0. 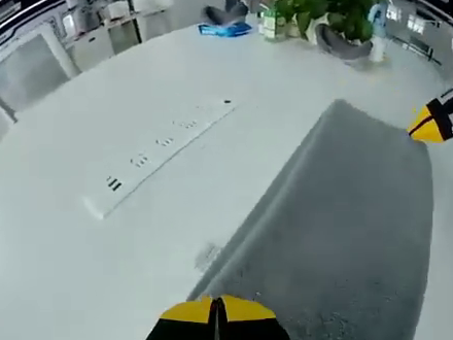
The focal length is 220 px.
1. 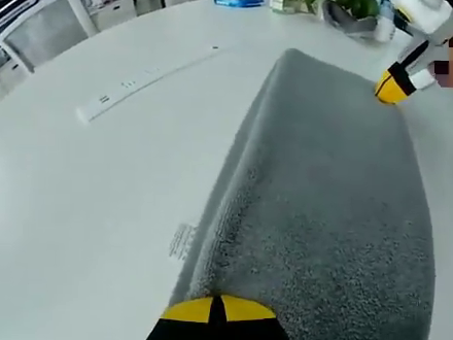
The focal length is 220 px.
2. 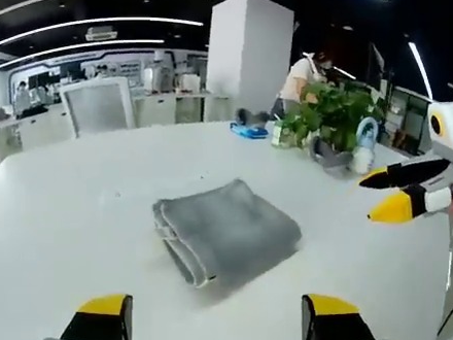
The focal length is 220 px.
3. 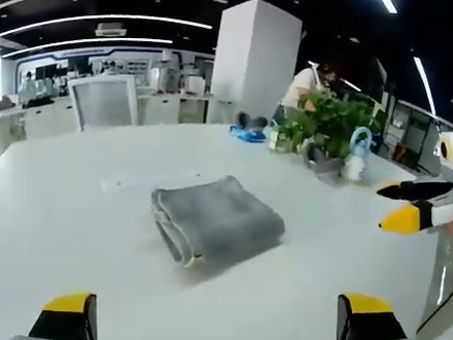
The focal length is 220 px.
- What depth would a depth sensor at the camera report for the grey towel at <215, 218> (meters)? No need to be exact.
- 0.33 meters.
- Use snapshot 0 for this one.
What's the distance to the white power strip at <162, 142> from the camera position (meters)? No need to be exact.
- 0.27 meters.
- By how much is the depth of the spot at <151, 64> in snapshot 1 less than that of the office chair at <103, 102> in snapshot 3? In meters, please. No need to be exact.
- 0.73 meters.
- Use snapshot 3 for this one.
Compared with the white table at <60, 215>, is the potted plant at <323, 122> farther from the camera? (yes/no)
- Yes.
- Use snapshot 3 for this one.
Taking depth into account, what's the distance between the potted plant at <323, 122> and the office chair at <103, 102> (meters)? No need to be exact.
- 1.09 meters.
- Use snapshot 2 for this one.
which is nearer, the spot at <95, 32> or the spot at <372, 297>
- The spot at <372, 297>.
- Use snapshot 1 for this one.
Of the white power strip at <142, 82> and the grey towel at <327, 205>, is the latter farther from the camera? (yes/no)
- No.
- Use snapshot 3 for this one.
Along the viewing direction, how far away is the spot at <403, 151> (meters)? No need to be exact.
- 4.92 meters.
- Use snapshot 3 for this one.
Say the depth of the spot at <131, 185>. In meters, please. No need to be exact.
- 0.46 meters.
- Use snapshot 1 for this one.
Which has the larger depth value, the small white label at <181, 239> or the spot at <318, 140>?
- The spot at <318, 140>.
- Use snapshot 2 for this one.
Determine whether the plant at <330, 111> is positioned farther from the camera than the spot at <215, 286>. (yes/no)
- Yes.
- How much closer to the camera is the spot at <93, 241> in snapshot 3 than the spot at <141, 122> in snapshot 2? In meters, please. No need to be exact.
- 2.37 meters.
